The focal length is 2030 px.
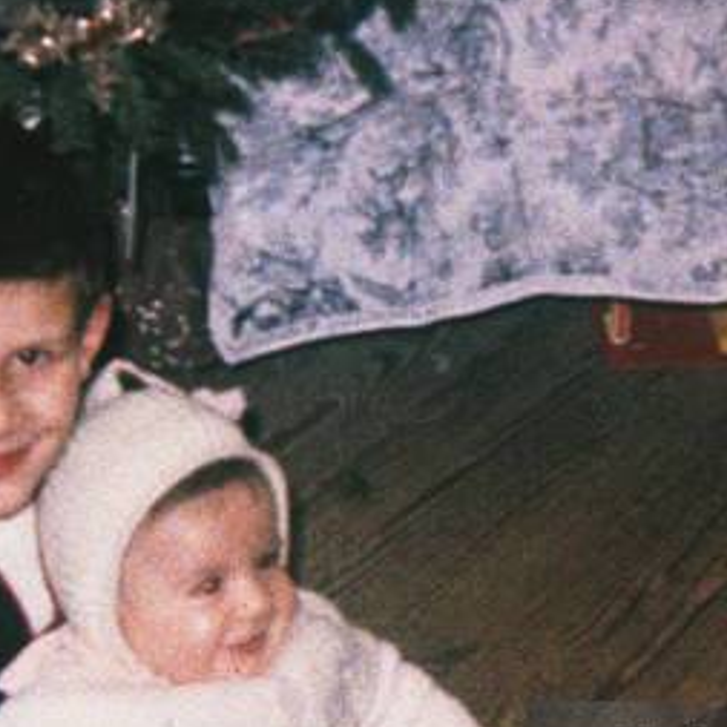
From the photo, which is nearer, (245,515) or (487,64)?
(245,515)

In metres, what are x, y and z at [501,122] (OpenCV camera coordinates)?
(0.12, -0.22, 1.84)

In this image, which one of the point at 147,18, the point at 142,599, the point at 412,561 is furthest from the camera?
the point at 412,561

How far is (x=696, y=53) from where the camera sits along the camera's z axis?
72.4 inches

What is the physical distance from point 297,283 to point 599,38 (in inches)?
13.6

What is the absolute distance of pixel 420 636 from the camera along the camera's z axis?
167 cm

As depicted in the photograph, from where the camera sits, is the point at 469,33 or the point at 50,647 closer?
the point at 50,647

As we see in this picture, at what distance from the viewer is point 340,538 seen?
5.85 feet

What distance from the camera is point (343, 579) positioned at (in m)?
1.74

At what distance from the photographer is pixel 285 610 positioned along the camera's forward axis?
1.18 meters

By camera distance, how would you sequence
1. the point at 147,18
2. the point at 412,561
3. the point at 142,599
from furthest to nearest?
the point at 412,561
the point at 147,18
the point at 142,599

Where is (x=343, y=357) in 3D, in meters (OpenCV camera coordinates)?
(-0.02, -0.01, 2.03)

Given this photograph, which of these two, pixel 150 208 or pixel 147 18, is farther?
pixel 150 208

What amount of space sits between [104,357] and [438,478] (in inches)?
21.2

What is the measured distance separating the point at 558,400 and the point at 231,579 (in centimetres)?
84

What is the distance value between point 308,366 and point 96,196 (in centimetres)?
54

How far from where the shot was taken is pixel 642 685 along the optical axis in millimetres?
1613

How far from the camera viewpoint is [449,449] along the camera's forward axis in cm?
190

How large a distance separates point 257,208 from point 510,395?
33cm

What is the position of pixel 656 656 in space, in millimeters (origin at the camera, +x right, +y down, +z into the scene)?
(238, 238, 1639)

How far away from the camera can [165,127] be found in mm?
1562

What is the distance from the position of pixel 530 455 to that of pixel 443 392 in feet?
0.45

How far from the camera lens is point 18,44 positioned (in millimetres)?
1429
